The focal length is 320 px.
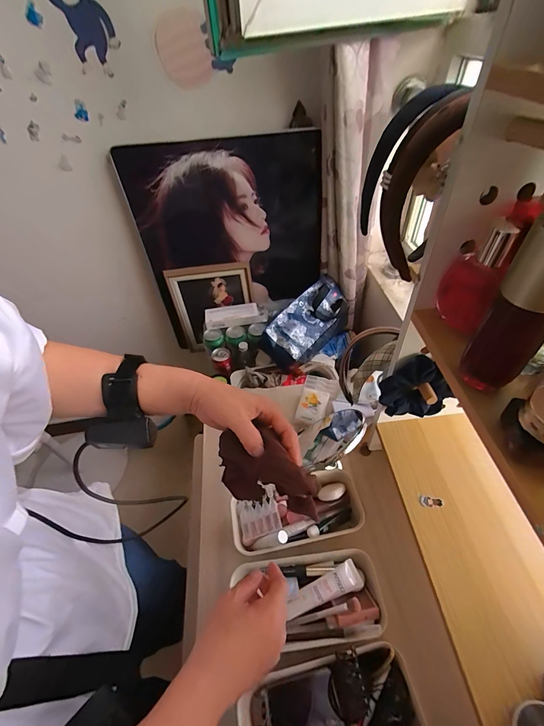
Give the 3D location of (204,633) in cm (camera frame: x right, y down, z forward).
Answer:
(-6.0, 24.3, 27.3)

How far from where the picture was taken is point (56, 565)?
12.50 inches

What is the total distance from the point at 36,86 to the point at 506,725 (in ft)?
4.226

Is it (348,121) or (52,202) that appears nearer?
(348,121)

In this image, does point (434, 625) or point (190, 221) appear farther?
point (190, 221)

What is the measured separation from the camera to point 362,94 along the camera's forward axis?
26.92 inches

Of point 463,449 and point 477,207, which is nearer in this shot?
point 477,207

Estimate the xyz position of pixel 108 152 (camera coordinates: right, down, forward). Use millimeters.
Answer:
(-401, -513, 814)

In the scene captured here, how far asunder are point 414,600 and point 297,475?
0.306 meters

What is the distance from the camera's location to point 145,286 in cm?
102.3

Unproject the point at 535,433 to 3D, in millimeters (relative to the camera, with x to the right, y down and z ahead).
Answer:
(181, 49, 211)

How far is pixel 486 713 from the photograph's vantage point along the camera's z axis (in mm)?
288

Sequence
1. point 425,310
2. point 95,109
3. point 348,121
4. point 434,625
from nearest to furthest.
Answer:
point 425,310
point 434,625
point 348,121
point 95,109

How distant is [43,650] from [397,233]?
0.517m

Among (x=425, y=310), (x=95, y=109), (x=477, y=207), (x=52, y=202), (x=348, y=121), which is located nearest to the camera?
(x=477, y=207)

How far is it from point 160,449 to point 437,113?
1.214m

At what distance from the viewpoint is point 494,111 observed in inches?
9.15

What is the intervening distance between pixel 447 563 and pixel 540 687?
0.124 m

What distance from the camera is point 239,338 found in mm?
950

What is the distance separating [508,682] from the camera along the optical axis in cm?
30.3

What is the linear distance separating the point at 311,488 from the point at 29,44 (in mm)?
1024

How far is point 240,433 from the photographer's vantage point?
1.081 ft

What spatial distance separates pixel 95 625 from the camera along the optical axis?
34.0 cm
